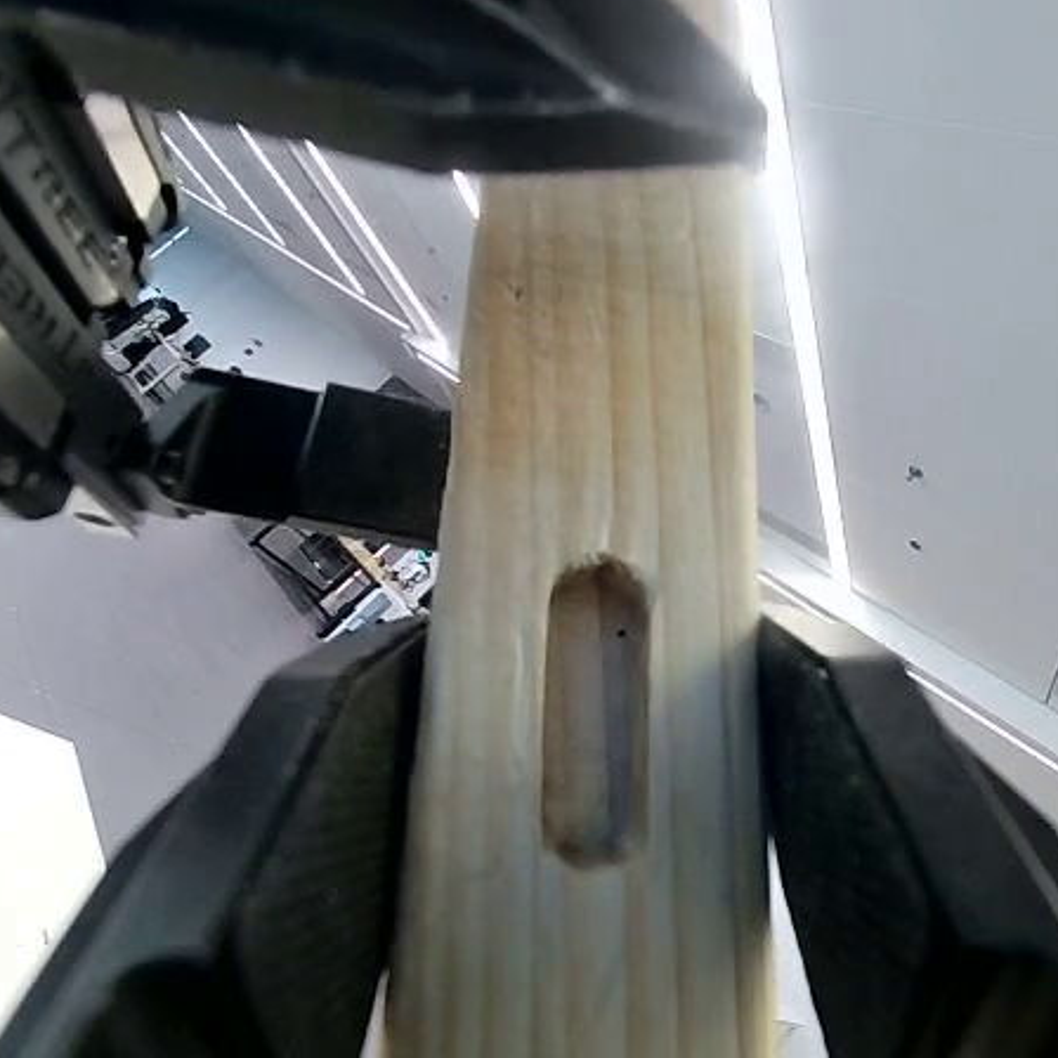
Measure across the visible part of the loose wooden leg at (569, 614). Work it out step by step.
Actual size ≈ 3.7 cm
Edge pixels: (435, 614), (752, 614)
Apparent size = 752 − 435 = 317 px
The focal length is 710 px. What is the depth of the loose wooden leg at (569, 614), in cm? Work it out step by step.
Depth = focal length × actual size / apparent size = 710 × 3.7 / 317 = 8.3 cm
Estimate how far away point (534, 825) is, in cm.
7.6
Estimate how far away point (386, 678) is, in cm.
7.5
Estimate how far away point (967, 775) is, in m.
0.06
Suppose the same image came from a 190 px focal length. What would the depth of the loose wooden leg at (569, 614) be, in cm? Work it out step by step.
Depth = focal length × actual size / apparent size = 190 × 3.7 / 317 = 2.2 cm
